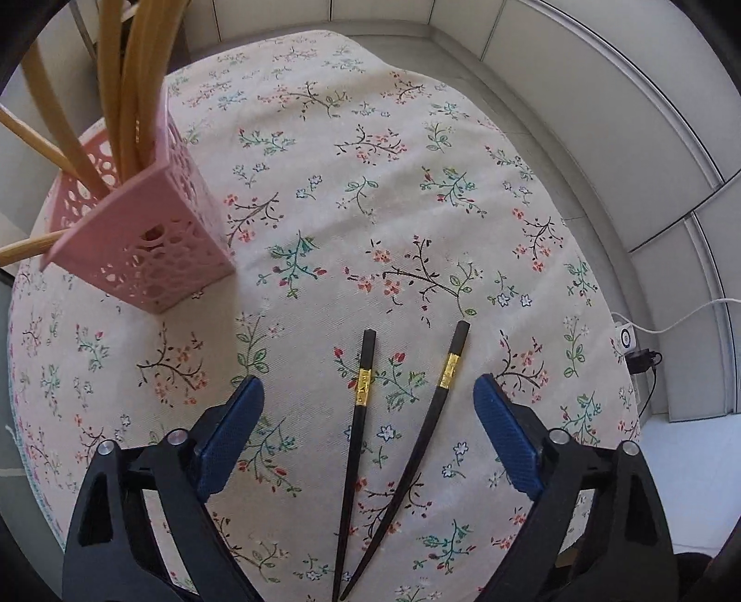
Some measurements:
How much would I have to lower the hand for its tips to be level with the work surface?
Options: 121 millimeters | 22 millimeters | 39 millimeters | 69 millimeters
22 millimeters
